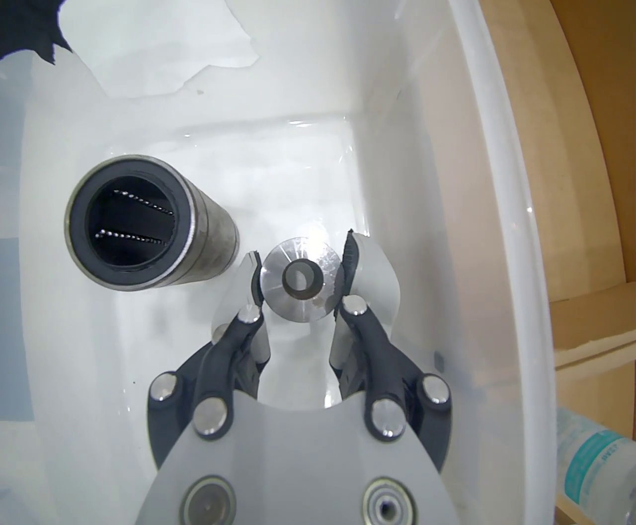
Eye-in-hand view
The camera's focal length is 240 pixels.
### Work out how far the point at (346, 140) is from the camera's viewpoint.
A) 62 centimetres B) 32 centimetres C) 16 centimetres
C

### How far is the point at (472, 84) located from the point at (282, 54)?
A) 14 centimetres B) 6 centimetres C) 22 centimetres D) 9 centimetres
D

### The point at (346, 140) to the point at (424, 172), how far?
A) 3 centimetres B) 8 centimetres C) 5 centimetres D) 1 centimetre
B

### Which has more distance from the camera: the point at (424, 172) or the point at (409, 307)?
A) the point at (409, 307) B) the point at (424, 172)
A

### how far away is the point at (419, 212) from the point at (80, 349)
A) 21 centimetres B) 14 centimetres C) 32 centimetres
A

